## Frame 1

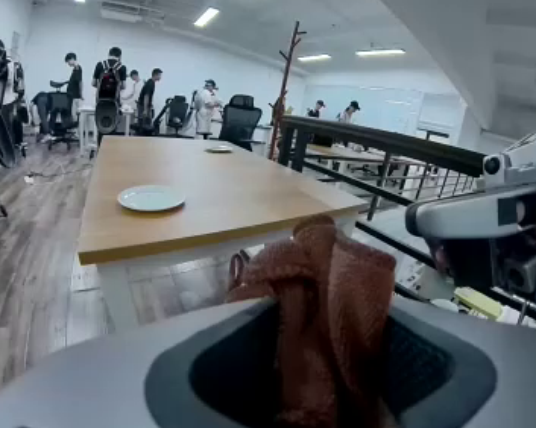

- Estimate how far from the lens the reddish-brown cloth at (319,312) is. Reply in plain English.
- The depth is 0.10m.
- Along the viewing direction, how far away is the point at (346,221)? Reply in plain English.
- Close to 0.69m.
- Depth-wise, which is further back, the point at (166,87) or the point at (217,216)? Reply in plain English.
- I'd go with the point at (166,87).
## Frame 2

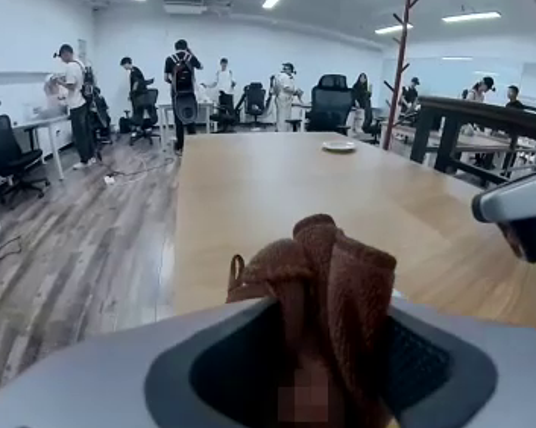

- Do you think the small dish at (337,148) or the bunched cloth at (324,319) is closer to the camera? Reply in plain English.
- The bunched cloth is closer to the camera.
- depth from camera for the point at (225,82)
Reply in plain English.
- About 4.45m from the camera.
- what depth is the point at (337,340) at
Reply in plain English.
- Depth: 0.09m.
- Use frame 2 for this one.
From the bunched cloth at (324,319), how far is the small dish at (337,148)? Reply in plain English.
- Approximately 0.81m.
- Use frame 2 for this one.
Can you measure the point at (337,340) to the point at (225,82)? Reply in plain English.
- Around 5.27m, point to point.
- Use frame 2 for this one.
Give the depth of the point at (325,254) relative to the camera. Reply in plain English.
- Somewhere near 0.10m.
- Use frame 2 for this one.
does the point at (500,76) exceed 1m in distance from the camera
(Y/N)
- Y
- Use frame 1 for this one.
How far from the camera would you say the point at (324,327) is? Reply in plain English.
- Estimated at 0.10m.
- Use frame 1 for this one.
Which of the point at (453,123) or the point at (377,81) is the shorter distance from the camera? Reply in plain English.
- Pretty sure it's the point at (453,123).
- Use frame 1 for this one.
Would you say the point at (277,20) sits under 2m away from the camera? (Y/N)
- N
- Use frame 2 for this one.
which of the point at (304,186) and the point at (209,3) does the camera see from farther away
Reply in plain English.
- Farther: the point at (209,3)
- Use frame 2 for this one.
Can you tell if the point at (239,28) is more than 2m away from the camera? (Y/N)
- Y
